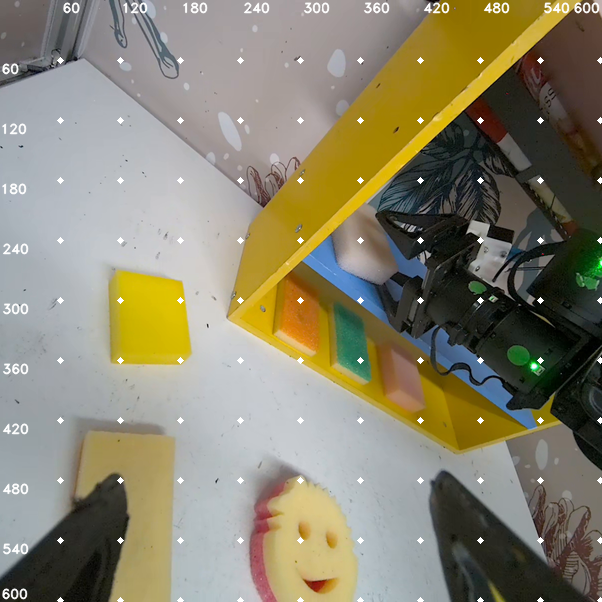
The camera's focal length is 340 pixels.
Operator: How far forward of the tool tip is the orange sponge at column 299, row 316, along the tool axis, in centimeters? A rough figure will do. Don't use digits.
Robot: thirty-five centimetres
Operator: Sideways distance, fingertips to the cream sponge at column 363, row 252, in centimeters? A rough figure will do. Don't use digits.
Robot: ten centimetres to the right
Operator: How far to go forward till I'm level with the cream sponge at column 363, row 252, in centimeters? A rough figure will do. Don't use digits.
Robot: thirty centimetres
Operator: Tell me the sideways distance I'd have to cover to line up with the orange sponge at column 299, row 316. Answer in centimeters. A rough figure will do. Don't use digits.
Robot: four centimetres to the right
